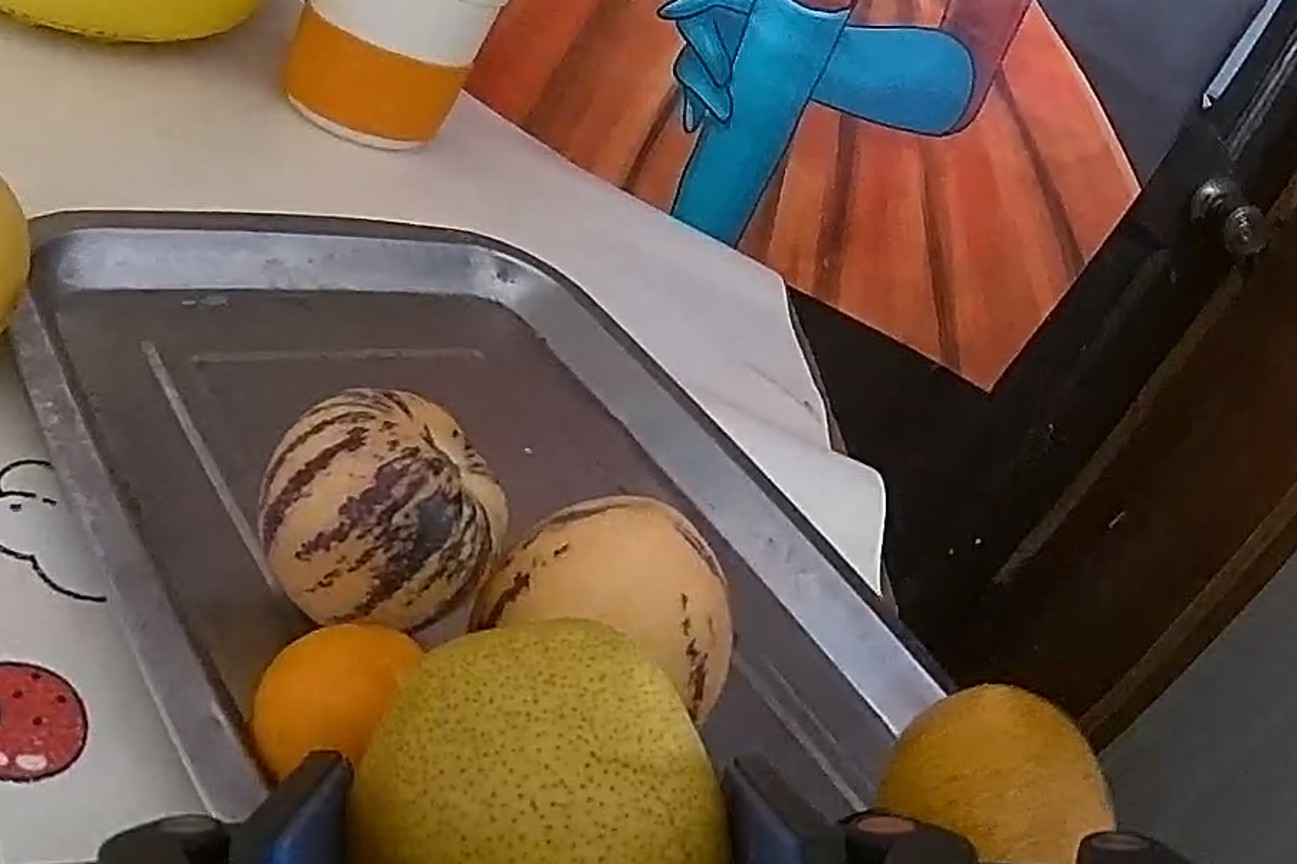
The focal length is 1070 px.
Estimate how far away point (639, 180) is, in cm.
80.4
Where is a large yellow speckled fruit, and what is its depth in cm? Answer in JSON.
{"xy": [539, 818], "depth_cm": 12.0}
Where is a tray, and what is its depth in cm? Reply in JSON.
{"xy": [171, 338], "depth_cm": 26.6}
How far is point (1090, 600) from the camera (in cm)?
88.0
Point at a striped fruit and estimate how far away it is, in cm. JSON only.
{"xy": [380, 513], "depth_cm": 18.5}
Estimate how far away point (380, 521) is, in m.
0.185
